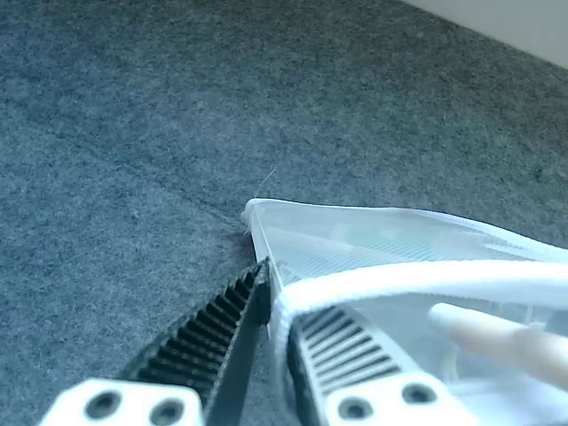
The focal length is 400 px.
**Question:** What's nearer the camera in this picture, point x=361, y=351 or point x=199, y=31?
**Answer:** point x=361, y=351

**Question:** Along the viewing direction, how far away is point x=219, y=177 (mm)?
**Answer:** 324

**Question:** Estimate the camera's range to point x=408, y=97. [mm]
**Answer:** 370

